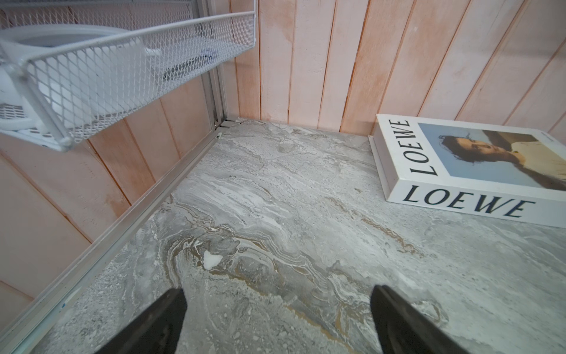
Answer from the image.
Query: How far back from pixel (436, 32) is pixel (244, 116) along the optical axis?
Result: 15.9 centimeters.
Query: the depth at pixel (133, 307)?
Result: It's 17.7 centimeters away.
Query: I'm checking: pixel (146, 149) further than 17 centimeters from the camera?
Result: yes
